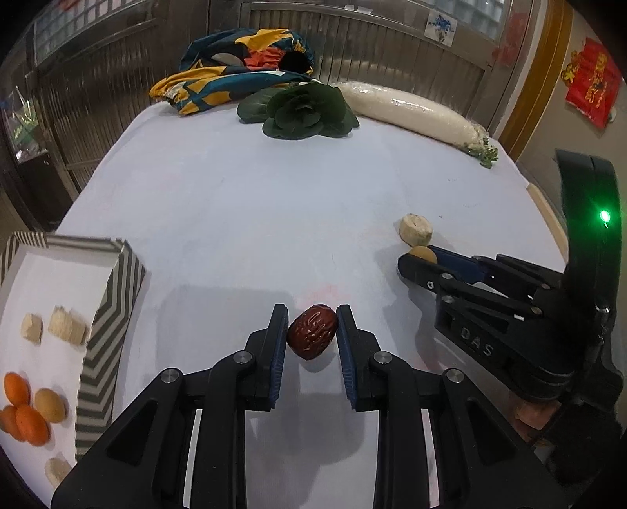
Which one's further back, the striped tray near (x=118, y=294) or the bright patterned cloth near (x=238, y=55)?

bright patterned cloth

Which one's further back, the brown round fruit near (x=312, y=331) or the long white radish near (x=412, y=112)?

long white radish

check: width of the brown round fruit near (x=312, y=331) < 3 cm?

yes

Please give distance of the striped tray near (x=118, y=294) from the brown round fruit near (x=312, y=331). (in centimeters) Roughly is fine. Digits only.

13

